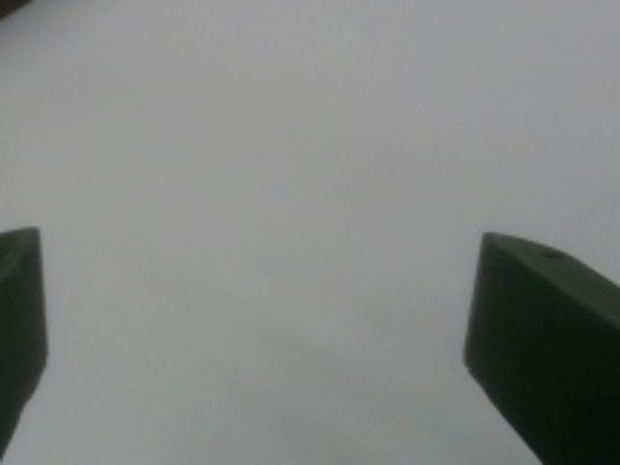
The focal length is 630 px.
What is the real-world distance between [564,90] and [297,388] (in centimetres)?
19.2

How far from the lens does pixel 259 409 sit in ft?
0.671

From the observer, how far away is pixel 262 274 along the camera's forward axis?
0.794 ft

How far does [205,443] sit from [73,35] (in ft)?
0.972

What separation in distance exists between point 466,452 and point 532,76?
193mm

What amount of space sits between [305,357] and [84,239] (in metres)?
0.112

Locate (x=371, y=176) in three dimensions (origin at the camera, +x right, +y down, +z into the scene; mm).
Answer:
(25, -24, 276)

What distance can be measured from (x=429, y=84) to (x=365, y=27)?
0.066 metres

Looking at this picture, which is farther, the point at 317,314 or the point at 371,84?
the point at 371,84

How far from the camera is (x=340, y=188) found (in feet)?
0.893

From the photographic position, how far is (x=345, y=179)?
0.904 feet

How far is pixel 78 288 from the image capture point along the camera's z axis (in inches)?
9.54

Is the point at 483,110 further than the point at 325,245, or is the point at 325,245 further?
the point at 483,110

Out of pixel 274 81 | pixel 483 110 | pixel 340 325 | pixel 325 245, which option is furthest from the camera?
pixel 274 81

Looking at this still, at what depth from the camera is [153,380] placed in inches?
8.38

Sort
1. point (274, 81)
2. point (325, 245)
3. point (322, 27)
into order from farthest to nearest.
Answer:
point (322, 27), point (274, 81), point (325, 245)

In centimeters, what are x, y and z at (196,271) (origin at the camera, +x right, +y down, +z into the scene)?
(-4.5, 1.5, 24.6)

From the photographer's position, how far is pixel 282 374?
8.36 inches

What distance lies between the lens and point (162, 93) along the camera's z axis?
33.2 cm

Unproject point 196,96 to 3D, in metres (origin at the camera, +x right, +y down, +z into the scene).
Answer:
(-0.061, -0.073, 0.328)

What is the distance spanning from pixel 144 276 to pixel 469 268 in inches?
4.83

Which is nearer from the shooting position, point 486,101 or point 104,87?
point 486,101

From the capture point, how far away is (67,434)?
20.0 cm
